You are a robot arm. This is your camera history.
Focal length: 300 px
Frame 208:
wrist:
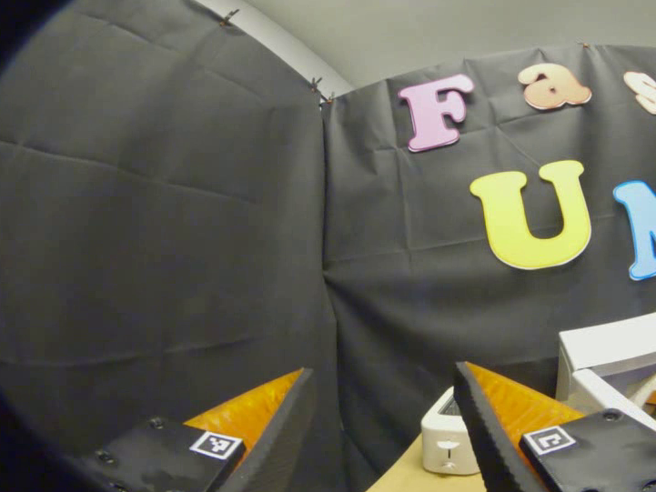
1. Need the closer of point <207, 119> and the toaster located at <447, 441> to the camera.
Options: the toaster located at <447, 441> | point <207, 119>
the toaster located at <447, 441>
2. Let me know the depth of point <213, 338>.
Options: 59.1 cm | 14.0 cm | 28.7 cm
59.1 cm
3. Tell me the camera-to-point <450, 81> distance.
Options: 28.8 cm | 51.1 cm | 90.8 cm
90.8 cm
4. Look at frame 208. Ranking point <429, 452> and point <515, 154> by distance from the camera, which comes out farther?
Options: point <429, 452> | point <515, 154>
point <515, 154>
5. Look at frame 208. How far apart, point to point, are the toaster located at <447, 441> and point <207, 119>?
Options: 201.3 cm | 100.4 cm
100.4 cm
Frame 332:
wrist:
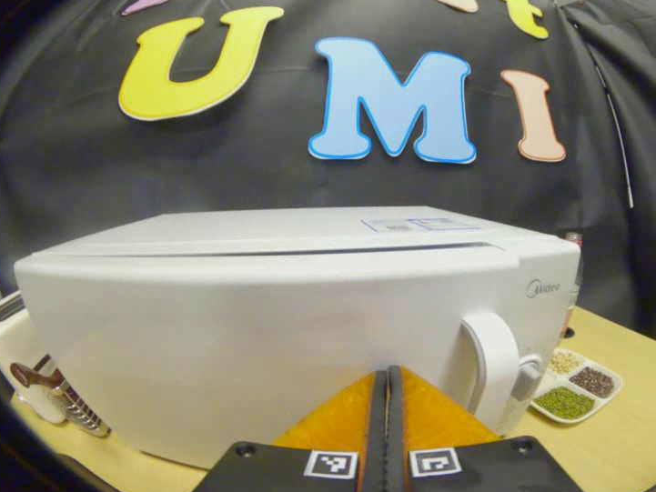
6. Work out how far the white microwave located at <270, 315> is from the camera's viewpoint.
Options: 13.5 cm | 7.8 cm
13.5 cm
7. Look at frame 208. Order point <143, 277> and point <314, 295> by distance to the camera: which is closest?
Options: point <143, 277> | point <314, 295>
point <143, 277>
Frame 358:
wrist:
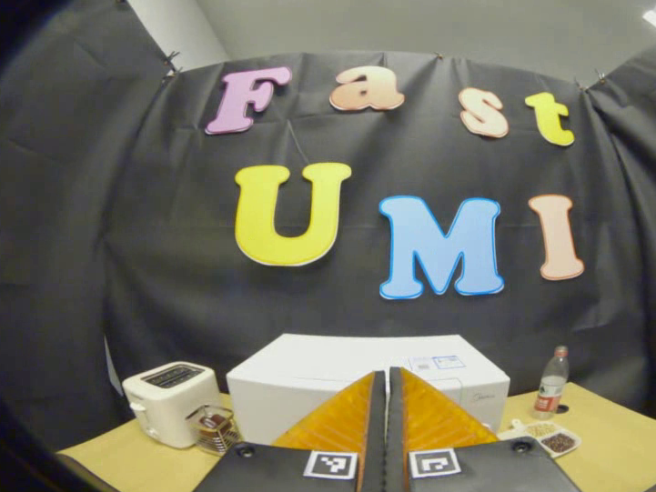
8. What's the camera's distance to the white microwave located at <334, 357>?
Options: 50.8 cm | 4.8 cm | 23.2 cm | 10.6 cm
50.8 cm
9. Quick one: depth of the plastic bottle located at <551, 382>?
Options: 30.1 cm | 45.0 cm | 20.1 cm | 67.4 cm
45.0 cm
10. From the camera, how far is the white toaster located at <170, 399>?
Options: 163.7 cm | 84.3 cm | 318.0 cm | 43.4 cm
43.4 cm
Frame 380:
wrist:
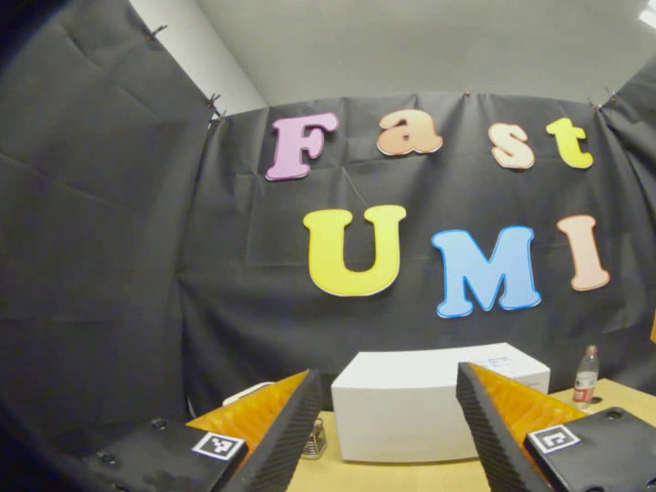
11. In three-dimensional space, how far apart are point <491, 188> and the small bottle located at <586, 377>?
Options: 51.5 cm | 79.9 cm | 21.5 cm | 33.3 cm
79.9 cm
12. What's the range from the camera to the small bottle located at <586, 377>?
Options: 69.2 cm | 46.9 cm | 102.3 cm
46.9 cm
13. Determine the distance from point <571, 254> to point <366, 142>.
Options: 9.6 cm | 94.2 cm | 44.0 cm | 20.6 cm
94.2 cm
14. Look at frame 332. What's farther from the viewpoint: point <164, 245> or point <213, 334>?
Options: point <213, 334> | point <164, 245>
point <164, 245>
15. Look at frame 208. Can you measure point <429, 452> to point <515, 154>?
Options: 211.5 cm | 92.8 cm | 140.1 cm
92.8 cm
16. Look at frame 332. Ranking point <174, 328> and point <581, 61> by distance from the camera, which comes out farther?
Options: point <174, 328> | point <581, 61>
point <581, 61>
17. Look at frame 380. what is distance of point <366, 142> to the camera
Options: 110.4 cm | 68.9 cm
110.4 cm
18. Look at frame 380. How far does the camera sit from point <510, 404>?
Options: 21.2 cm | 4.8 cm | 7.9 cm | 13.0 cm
7.9 cm
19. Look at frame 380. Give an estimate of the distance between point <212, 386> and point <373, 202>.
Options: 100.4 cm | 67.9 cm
100.4 cm
